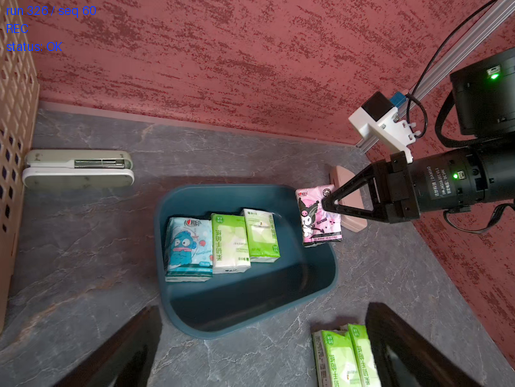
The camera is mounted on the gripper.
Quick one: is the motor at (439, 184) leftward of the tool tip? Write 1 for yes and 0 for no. 0
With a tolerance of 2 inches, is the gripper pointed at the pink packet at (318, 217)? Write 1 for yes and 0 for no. 0
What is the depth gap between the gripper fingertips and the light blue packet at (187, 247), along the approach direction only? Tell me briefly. Approximately 5.6 inches.
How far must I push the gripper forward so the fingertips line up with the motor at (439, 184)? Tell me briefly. About 5.3 inches, forward only.
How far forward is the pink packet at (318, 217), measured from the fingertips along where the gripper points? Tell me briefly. Approximately 7.4 inches.
